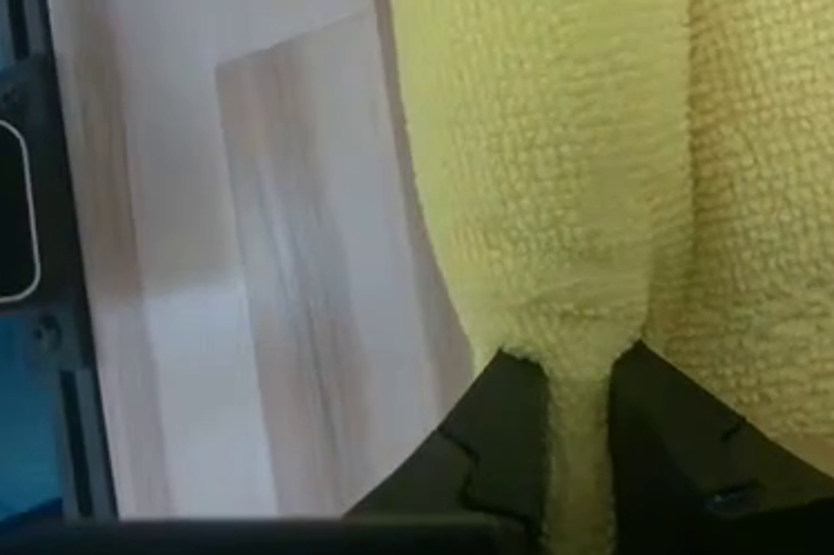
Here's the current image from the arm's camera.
Measure the gap from the fingertips to the cloth at (578, 337). (Unit: cm) Tell me briefly. -> Roughly 1.8 centimetres.
